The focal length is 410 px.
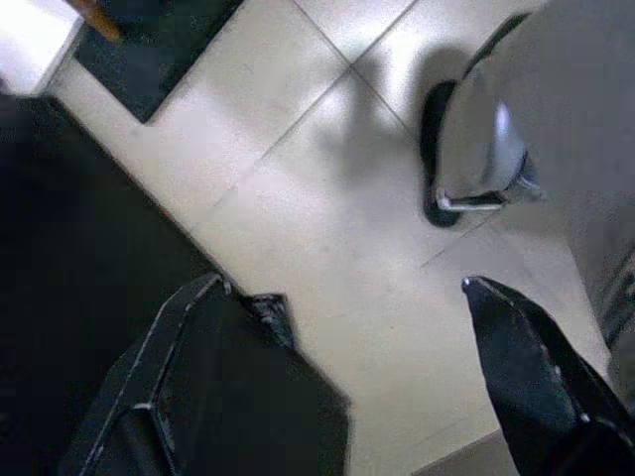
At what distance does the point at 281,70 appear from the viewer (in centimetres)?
56.4

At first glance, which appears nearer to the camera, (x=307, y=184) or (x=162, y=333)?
(x=162, y=333)

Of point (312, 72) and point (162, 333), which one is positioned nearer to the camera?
point (162, 333)

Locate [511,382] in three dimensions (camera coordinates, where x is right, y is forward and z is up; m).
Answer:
(0.041, 0.086, -0.031)

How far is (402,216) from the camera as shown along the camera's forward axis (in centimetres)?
63.3

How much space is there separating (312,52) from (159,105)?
0.787 feet

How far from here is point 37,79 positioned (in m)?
0.596

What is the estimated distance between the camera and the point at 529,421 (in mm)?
79

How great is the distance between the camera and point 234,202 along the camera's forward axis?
2.141ft

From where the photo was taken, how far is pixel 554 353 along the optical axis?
0.075 metres

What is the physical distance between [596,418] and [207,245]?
0.659 metres

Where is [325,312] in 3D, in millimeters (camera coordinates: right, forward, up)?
(9, 703, -133)

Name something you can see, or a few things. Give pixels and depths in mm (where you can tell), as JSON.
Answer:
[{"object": "tiled floor", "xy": [327, 228], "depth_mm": 651}, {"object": "silver-grey leg", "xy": [526, 119]}]

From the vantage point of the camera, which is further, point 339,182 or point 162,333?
point 339,182

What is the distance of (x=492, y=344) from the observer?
0.317 ft

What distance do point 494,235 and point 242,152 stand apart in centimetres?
41.2

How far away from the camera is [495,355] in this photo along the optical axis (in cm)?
9.4

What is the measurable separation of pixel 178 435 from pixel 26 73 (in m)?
0.710
